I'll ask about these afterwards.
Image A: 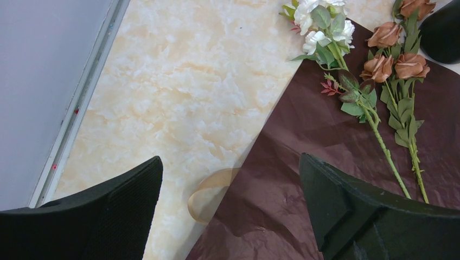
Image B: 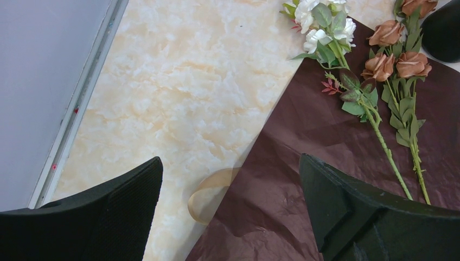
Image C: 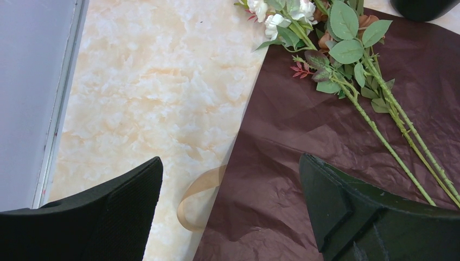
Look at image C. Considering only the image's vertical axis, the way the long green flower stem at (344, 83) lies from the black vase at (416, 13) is down.
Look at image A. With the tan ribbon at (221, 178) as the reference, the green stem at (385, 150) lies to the right in the picture.
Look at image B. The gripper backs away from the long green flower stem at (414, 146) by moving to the left.
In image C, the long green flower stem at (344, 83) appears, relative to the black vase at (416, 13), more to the left.
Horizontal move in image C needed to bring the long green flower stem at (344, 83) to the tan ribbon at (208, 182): left.
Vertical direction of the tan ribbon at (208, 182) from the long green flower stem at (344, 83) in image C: down
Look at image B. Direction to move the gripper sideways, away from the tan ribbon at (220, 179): right.
